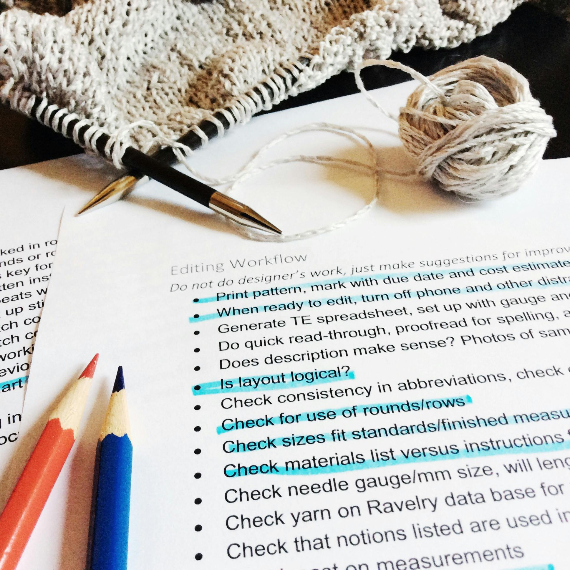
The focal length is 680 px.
Query: longest dimension the gold needle tip at (240, 213)
Result: 0.9 inches
Query: What does the ball of yarn at (475, 128) measure across?
Result: 1.7 inches
Query: Please work out how wide the gold needle tip at (240, 213) is.
Result: 0.2 inches
Query: How far does the camera sit from the gold needle tip at (240, 213)?
Result: 8.0 inches
